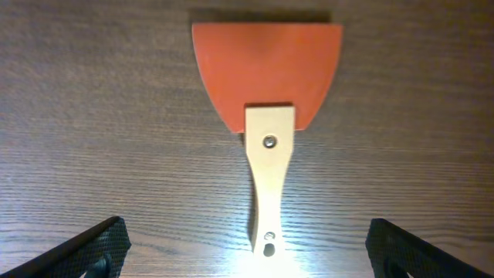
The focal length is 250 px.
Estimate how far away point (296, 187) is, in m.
0.204
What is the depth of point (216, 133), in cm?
18.8
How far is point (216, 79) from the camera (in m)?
0.167
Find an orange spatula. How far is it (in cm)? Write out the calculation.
Location: (268, 62)
Endpoints: (267, 23), (267, 259)
Size in the image = 259 - 23 = 236 px
Real size ≈ 17.6 cm
Depth = focal length * real size / size in the image = 250 * 17.6 / 236 = 18.6 cm
